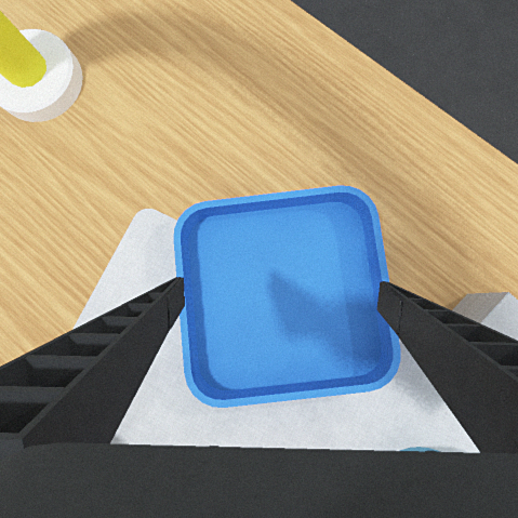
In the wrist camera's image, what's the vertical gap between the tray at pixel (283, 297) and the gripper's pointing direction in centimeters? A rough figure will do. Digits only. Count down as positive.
5

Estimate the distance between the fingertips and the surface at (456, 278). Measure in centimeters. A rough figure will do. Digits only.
22

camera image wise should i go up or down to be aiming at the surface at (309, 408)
down

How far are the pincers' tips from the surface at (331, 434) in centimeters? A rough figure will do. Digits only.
19

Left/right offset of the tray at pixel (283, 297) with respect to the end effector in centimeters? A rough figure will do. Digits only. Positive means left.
-1

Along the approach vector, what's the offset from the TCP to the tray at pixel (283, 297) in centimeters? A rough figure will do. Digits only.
13

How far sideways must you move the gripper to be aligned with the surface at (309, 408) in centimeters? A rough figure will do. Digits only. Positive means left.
-3

